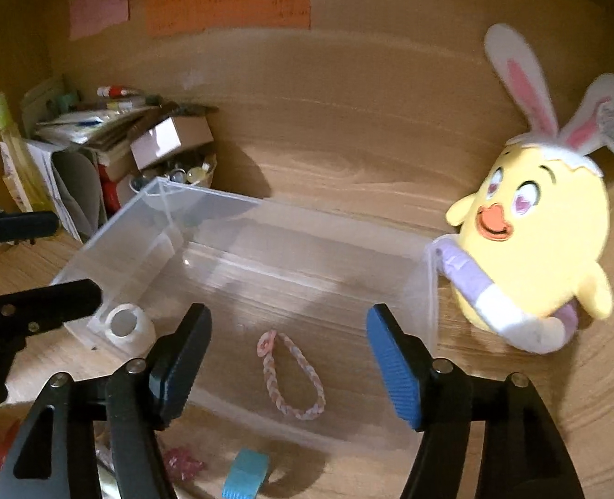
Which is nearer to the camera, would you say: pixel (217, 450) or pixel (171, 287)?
pixel (217, 450)
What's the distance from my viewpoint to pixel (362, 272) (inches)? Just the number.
10.0
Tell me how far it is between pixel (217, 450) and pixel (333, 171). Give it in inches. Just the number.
11.8
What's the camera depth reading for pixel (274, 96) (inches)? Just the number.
10.8
